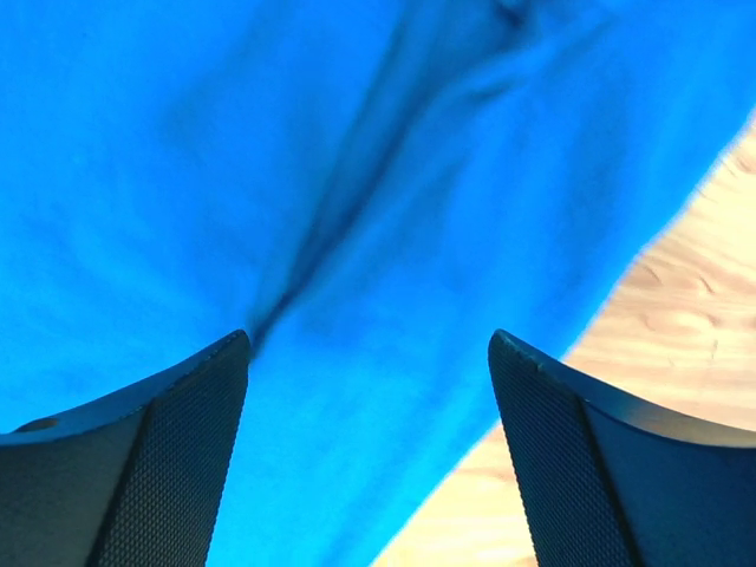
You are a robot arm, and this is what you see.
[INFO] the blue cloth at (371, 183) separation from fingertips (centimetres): 5.1
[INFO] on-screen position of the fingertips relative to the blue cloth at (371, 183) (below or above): below
